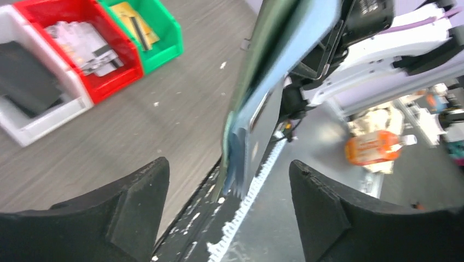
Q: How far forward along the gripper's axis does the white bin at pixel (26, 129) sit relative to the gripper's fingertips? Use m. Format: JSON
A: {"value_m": 0.148}
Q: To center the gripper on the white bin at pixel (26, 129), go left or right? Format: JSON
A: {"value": "left"}
